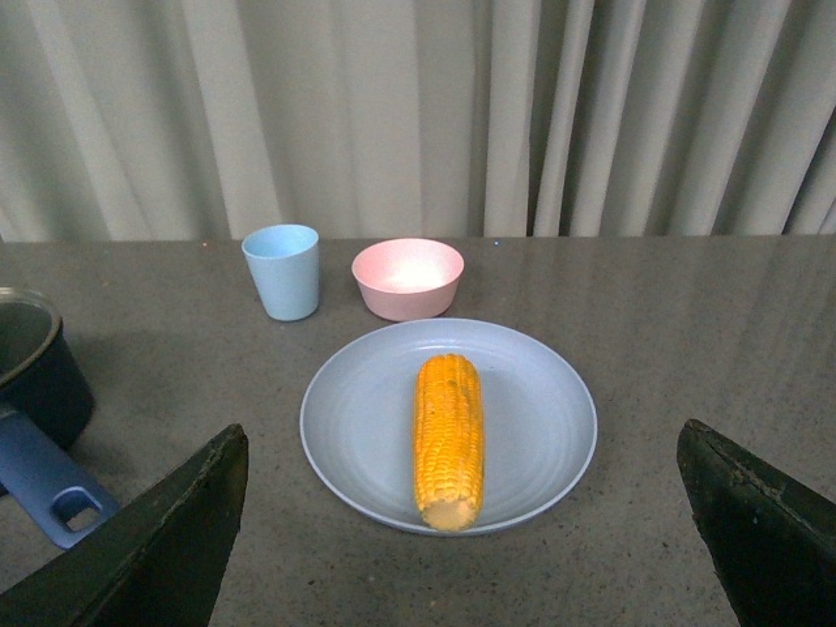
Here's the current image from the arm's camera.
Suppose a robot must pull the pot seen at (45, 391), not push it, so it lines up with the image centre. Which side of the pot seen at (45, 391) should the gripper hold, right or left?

right

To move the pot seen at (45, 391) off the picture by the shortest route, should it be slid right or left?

left

